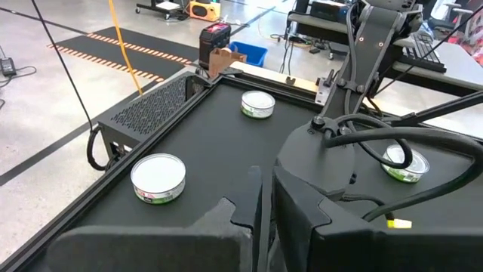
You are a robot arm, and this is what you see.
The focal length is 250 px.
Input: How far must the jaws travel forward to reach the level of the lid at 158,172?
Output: The along-axis distance from the fingertips to the lid at 158,172 works out to 0.264 metres.
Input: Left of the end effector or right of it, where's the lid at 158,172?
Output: In the photo, the lid at 158,172 is found to the left of the gripper.
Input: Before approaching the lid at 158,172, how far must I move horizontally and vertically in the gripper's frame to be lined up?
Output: The sideways and vertical offset from the gripper's axis to the lid at 158,172 is 0.151 metres left and 0.136 metres down.
